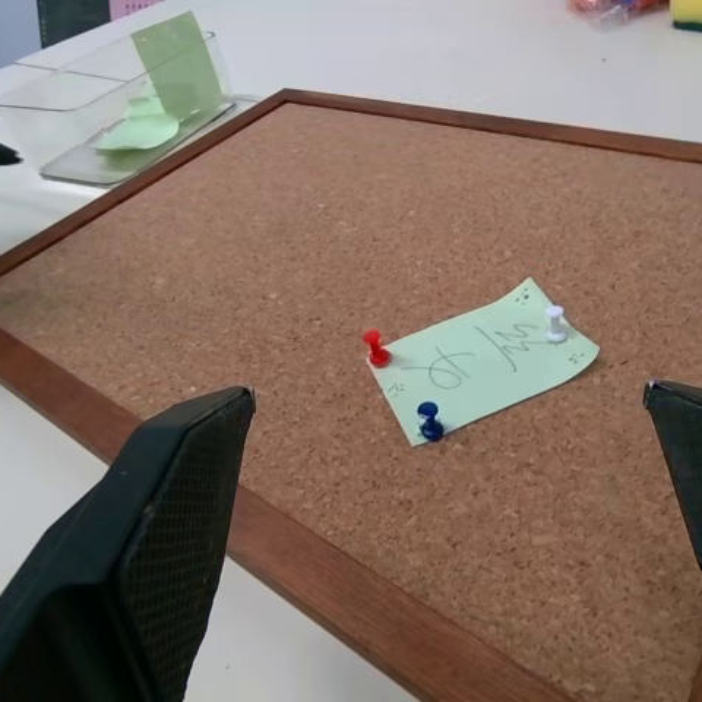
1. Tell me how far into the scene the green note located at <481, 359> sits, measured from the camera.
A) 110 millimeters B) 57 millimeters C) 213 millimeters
C)
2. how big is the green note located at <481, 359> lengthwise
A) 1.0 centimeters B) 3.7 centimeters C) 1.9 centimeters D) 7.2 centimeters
D)
